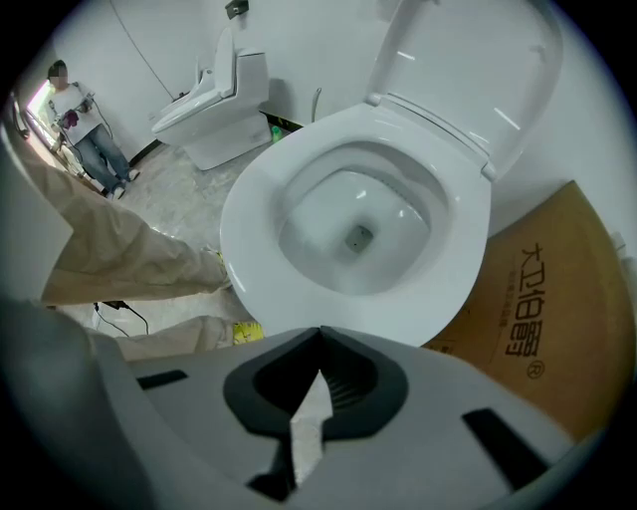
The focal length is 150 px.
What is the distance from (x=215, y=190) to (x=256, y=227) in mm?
854

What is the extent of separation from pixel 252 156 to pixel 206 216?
502mm

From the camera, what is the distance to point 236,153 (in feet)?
2.727

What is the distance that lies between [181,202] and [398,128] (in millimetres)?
1102

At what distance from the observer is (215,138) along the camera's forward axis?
2.211 feet

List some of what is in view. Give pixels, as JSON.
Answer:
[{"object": "bowl", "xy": [348, 239]}]

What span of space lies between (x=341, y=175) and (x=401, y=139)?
153mm

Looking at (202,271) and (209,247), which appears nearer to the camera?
(202,271)

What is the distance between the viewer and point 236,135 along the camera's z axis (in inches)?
29.26

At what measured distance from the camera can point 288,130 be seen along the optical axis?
3.252 ft

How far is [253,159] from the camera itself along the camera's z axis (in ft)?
2.737

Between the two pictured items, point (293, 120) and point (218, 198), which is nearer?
point (218, 198)

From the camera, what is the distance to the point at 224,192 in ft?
2.389

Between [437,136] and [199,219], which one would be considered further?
[199,219]

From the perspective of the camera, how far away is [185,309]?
491 mm

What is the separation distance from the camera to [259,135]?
0.844 metres

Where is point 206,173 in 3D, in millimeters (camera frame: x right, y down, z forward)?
(-738, -522, 791)

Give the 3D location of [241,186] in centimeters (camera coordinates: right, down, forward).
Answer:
(-8.7, -7.5, 15.2)
